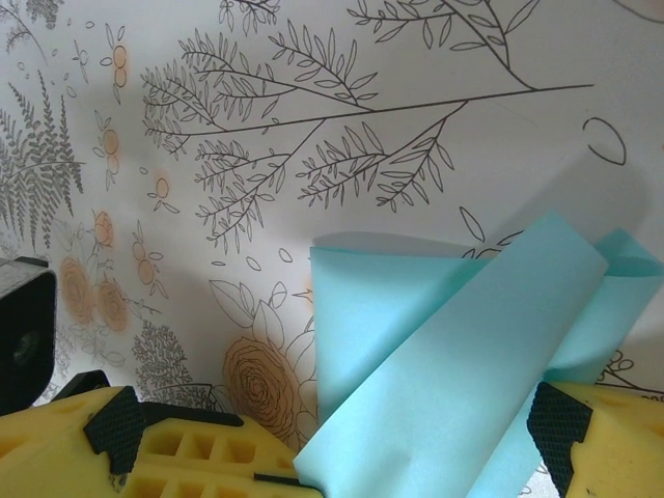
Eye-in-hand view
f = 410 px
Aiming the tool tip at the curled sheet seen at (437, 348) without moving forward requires 2.4 centimetres to the right and 0.7 centimetres up.
